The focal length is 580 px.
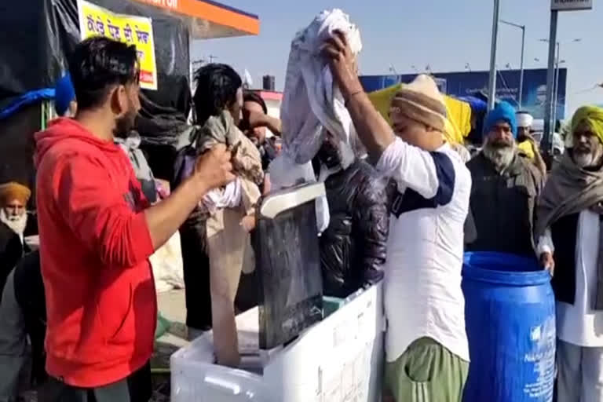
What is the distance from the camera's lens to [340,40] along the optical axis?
175cm

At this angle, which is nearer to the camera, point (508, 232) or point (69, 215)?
point (69, 215)

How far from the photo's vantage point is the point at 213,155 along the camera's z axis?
1569 mm

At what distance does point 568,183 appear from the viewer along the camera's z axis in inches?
114

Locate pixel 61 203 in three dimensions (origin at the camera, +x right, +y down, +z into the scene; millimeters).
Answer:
(-598, 7, 1445)

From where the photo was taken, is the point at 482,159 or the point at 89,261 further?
the point at 482,159

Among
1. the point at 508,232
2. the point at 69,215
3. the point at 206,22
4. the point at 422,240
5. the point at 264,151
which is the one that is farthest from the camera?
the point at 206,22

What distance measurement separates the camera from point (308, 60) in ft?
6.19

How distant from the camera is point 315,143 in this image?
204 cm

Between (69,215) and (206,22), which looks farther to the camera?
(206,22)

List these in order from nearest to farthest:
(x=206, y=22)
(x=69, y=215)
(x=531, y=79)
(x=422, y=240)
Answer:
(x=69, y=215) → (x=422, y=240) → (x=206, y=22) → (x=531, y=79)

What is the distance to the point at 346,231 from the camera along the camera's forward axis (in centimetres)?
221

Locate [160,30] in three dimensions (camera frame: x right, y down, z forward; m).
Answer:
(-1.43, -1.73, 5.89)

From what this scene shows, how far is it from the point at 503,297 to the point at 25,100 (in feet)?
12.3

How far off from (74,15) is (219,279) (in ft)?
12.5

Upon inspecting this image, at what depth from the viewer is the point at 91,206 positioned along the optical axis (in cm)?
141

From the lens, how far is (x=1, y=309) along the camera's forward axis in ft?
9.20

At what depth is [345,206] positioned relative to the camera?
2.21 meters

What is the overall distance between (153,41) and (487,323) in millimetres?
4563

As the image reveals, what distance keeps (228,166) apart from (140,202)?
38cm

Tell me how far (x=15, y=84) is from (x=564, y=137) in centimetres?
395

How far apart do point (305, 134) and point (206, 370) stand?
885mm

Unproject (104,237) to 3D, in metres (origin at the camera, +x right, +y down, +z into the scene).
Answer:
(-0.47, 0.09, 1.39)
